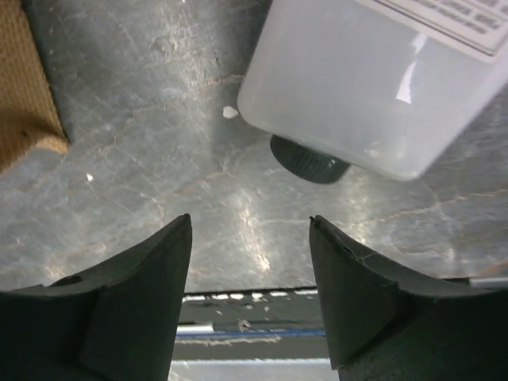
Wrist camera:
Question: Looking at this frame, how far are the fingertips from the white bottle near (373,83), in cm? Number only.
Answer: 8.4

